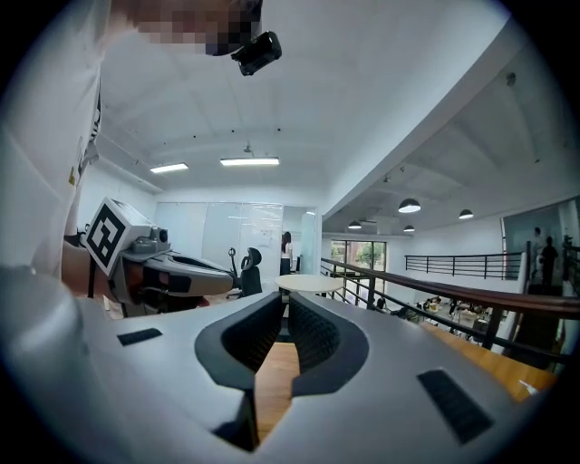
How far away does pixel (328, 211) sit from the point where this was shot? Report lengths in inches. 128.1 in or so.
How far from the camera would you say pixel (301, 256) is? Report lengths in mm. Depth: 4171 mm.
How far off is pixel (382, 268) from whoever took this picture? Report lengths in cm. I'd say 635.2 cm.
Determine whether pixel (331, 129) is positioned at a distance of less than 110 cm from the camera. nope
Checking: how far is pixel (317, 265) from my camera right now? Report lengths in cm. The depth is 343.8 cm.
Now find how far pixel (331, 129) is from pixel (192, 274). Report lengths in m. About 3.393 m, straight-line.
